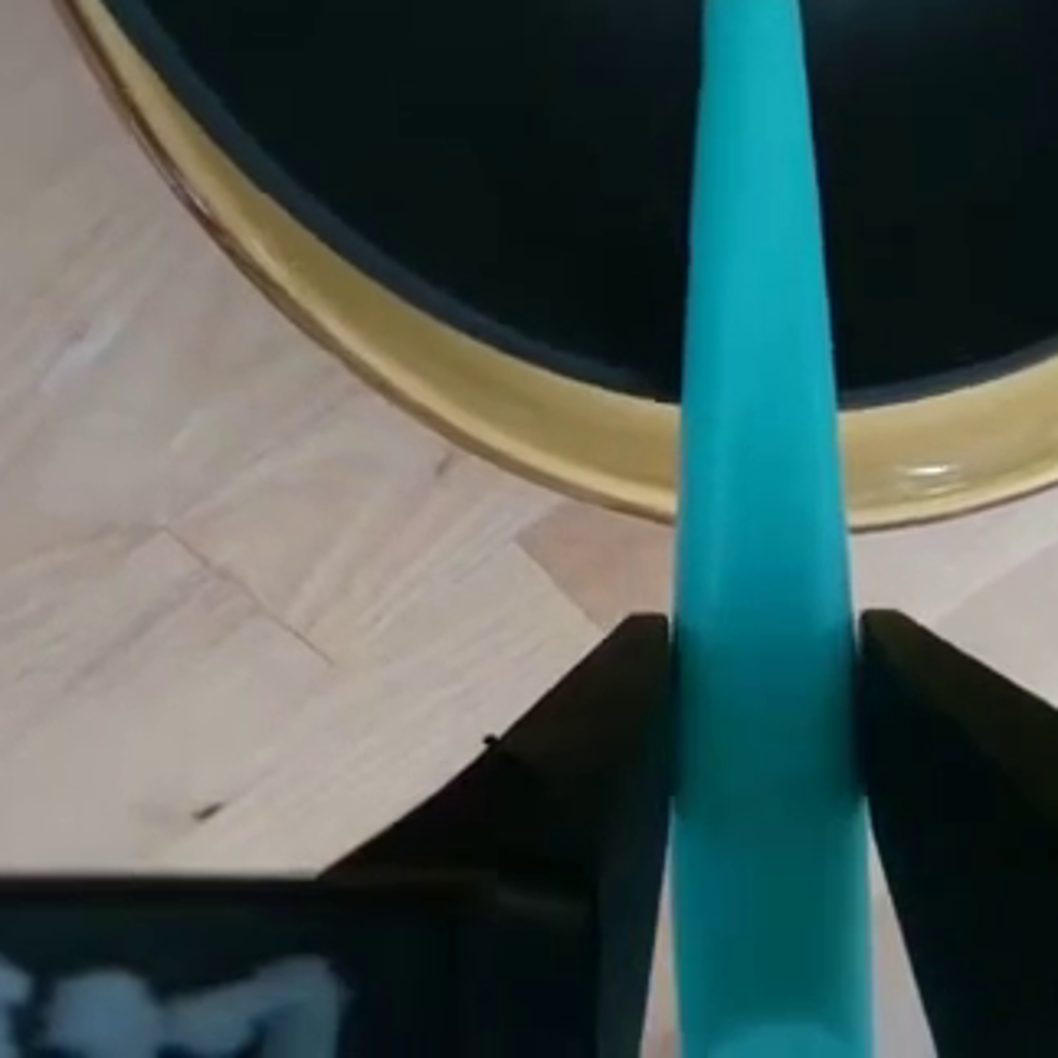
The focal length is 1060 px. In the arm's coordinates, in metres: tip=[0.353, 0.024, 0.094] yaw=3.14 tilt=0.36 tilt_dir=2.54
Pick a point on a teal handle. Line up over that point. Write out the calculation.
Teal handle: pixel (768, 879)
Where the gripper would land: (760, 654)
Offset right in the image ≈ -0.009 m
Offset up in the image ≈ -0.002 m
Image right, in the arm's axes = (cos(yaw), sin(yaw)) = (cos(3.14), sin(3.14)) = (-1.000, 0.002)
Image up, in the arm's axes = (-sin(yaw), cos(yaw)) = (-0.002, -1.000)
Move = offset right × image right + offset up × image up = -0.009 × (-1.000, 0.002) + (-0.002) × (-0.002, -1.000) = (0.009, 0.002) m
Goal = tip + move = (0.353, 0.024) + (0.009, 0.002) = (0.362, 0.026) m
Length of the move = √(0.009² + 0.002²) = 0.009 m
Lined up already (within 0.02 m)? 0.009 < 0.02, so yes
